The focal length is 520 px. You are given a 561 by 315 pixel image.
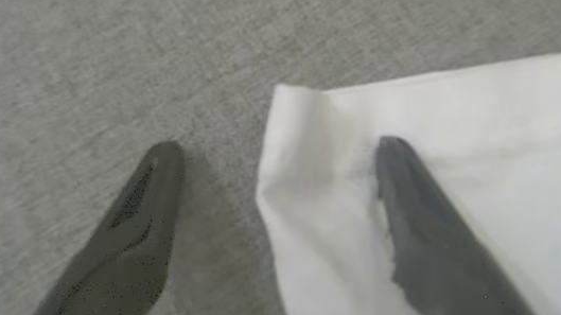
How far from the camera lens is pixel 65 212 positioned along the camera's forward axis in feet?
0.335

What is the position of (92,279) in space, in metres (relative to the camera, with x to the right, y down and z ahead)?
(-0.026, 0.017, 0.075)

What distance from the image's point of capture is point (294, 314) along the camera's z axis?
9.4 cm

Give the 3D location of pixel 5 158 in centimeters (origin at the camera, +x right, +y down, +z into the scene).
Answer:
(-5.6, 0.0, 10.5)

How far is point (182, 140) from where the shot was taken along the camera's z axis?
0.102 meters

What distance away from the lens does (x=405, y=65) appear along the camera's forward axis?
101 mm

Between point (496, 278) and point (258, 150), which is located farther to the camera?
point (258, 150)

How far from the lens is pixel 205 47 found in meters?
0.105

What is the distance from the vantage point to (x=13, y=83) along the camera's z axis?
0.108 meters

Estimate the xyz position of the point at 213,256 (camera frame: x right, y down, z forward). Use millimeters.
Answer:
(-12, 18, 99)

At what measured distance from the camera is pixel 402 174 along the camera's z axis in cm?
9.1

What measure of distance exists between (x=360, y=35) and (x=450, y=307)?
0.177 feet

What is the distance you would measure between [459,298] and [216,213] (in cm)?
4.6

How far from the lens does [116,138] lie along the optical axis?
0.104m

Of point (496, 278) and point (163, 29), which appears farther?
point (163, 29)

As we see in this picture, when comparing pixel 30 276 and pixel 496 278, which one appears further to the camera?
pixel 30 276

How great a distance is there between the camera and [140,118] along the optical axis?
0.104 m

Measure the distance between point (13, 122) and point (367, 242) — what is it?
0.247 ft

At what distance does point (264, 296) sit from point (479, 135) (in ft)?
0.163

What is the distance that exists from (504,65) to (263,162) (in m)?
0.050

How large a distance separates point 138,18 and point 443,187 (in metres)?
0.070
